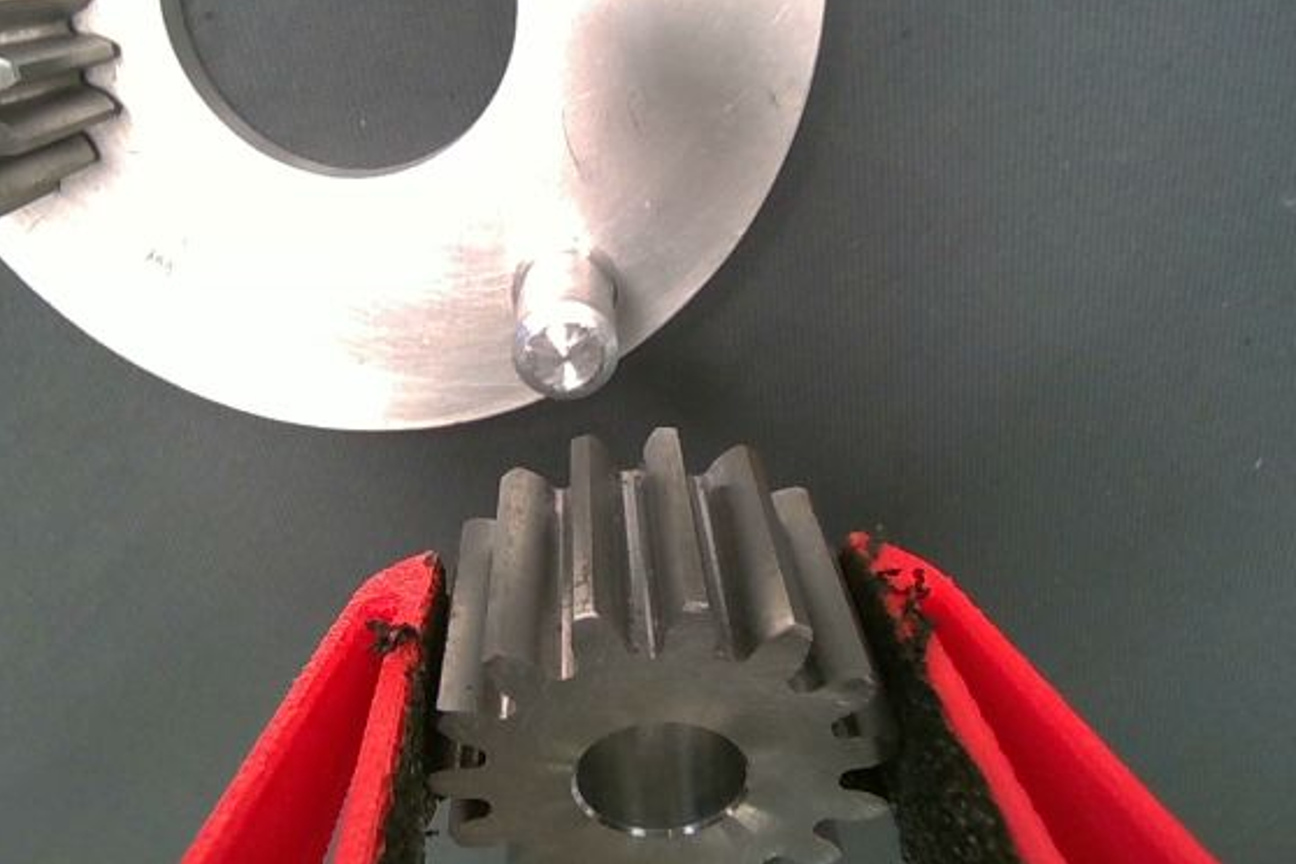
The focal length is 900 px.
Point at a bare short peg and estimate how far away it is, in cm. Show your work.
Pixel: (565, 335)
Edges: (516, 325), (616, 325)
Size in the image = 616 − 516 = 100 px
True size ≈ 1.4 cm
Distance = focal length × true size ÷ size in the image = 900 × 1.4 ÷ 100 = 12.6 cm
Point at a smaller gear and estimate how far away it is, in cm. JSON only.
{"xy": [658, 721], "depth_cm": 7.6}
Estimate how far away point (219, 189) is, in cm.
13.5
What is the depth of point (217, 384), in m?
0.148
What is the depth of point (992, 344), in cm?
15.5
